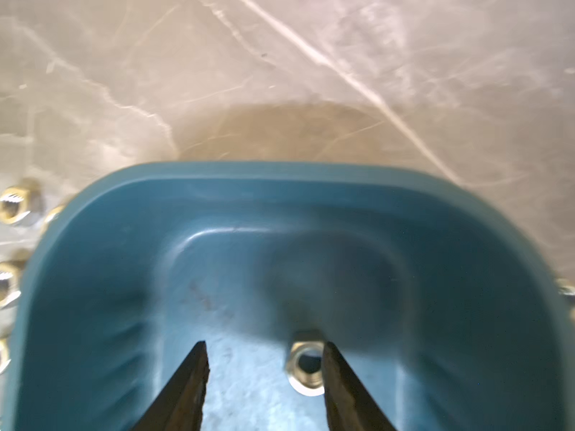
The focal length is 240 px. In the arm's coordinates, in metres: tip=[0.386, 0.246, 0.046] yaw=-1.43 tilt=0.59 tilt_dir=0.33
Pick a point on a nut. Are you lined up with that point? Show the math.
Nut: pixel (305, 367)
Where the gripper would land: (270, 324)
Error right in the image ~ 0.019 m
Error up in the image ~ -0.020 m
Image right, in the arm's axes = (cos(yaw), sin(yaw)) = (cos(-1.43), sin(-1.43)) = (0.140, -0.990)
Image up, in the arm's axes = (-sin(yaw), cos(yaw)) = (0.990, 0.140)
Move = error right * image right + error up * image up = 0.019 * (0.140, -0.990) + (-0.020) * (0.990, 0.140) = (-0.017, -0.022) m
Target = tip + move = (0.386, 0.246) + (-0.017, -0.022) = (0.369, 0.224) m
Distance to move = sqrt((-0.017)**2 + (-0.022)**2) = 0.028 m
Lined up (within 0.02 m)? 0.028 >= 0.02, so no
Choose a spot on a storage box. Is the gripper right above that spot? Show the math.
Storage box: pixel (244, 171)
Where the gripper would land: (270, 324)
Error right in the image ~ -0.002 m
Error up in the image ~ 0.061 m
Image right, in the arm's axes = (cos(yaw), sin(yaw)) = (cos(-1.43), sin(-1.43)) = (0.140, -0.990)
Image up, in the arm's axes = (-sin(yaw), cos(yaw)) = (0.990, 0.140)
Move = error right * image right + error up * image up = -0.002 * (0.140, -0.990) + 0.061 * (0.990, 0.140) = (0.060, 0.011) m
Target = tip + move = (0.386, 0.246) + (0.060, 0.011) = (0.446, 0.257) m
Distance to move = sqrt(0.060**2 + 0.011**2) = 0.061 m
Lined up (within 0.02 m)? 0.061 >= 0.02, so no
